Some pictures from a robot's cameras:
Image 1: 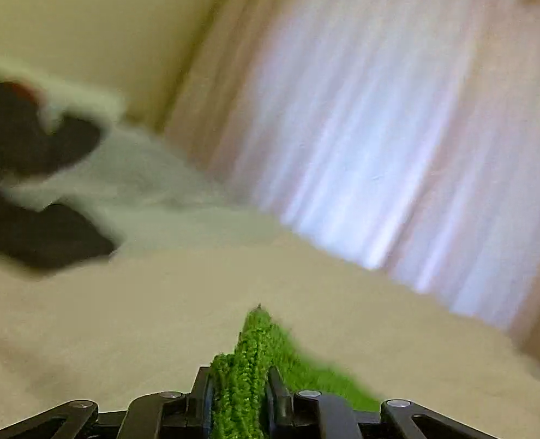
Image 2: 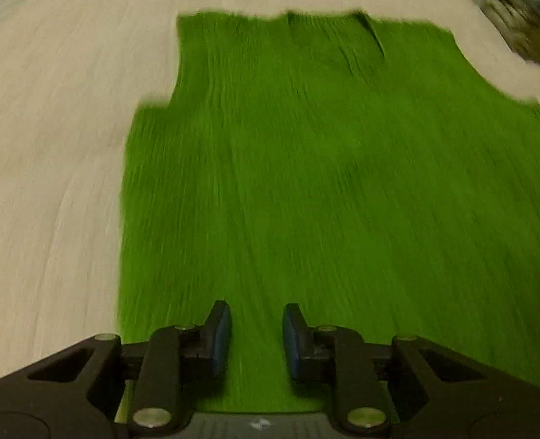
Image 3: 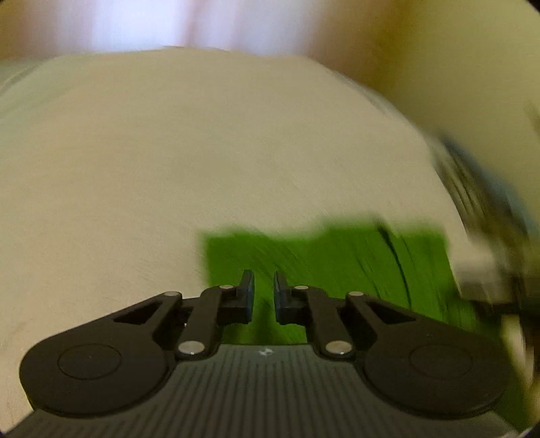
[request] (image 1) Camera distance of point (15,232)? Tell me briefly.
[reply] Roughly 0.41m.
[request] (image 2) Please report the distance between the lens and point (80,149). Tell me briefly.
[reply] 0.20m or so.
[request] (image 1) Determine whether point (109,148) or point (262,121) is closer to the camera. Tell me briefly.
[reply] Point (109,148) is nearer.
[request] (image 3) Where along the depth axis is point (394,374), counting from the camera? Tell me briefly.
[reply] Depth: 0.05m.
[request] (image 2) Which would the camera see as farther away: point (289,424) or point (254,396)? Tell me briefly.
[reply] Point (254,396), by depth.
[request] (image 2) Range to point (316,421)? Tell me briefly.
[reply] It's about 0.06m away.
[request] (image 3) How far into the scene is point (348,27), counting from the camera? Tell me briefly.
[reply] The camera is 1.17m from point (348,27).
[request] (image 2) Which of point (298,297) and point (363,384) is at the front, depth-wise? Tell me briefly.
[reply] Should be point (363,384).
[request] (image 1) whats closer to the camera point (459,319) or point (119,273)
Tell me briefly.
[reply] Point (119,273) is closer to the camera.
